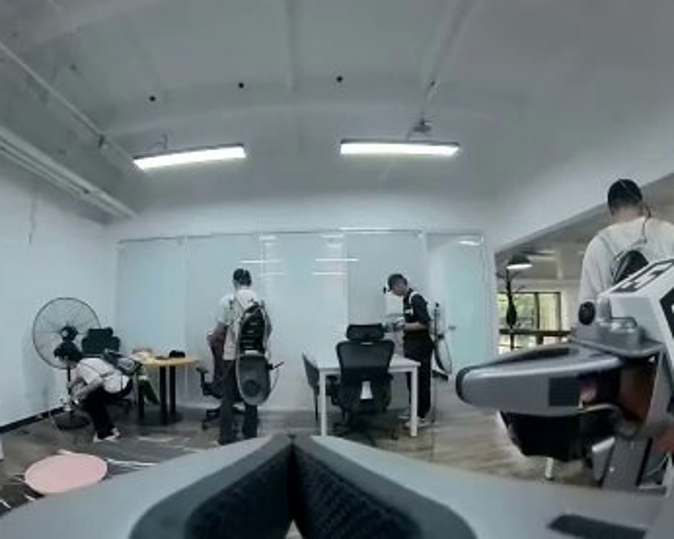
point <45, 320>/point <57, 199> closer to camera: point <45, 320>
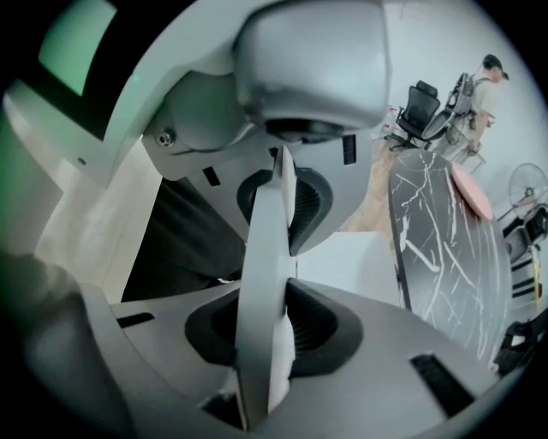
point <183, 160>/point <377, 172> closer to camera: point <183, 160>
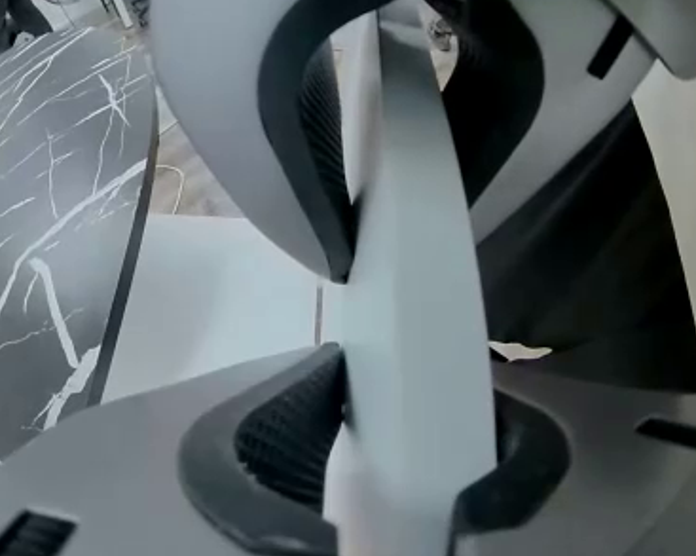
point <522, 175>/point <179, 166> closer to camera: point <522, 175>
